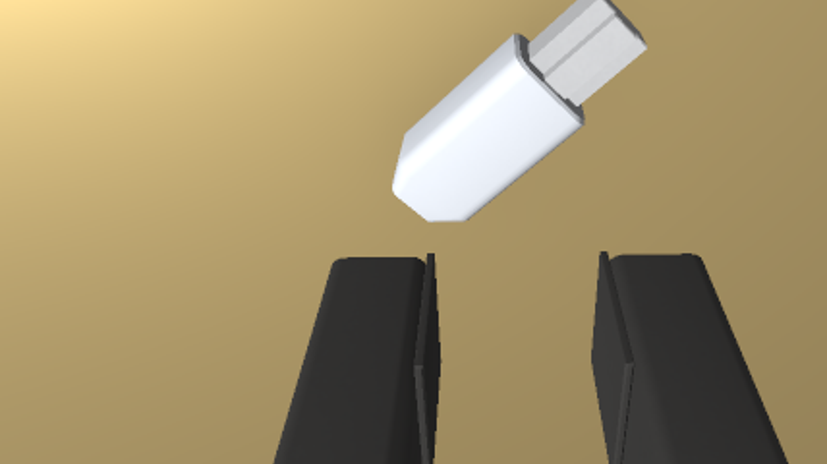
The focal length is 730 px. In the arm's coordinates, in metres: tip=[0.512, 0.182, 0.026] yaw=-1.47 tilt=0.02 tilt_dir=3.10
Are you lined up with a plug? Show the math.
Plug: at (513, 111)
Where the gripper would land: (508, 158)
Error right in the picture ~ 0.001 m
Error up in the picture ~ 0.017 m
Picture right, in the arm's axes = (cos(yaw), sin(yaw)) = (cos(-1.47), sin(-1.47)) = (0.101, -0.995)
Picture up, in the arm's axes = (-sin(yaw), cos(yaw)) = (0.995, 0.101)
Move = error right * picture right + error up * picture up = 0.001 * (0.101, -0.995) + 0.017 * (0.995, 0.101) = (0.017, 0.001) m
New position = tip + move = (0.512, 0.182) + (0.017, 0.001) = (0.529, 0.183) m
Length of the move = sqrt(0.017**2 + 0.001**2) = 0.017 m
Lined up (within 0.02 m)? 0.017 < 0.02, so yes
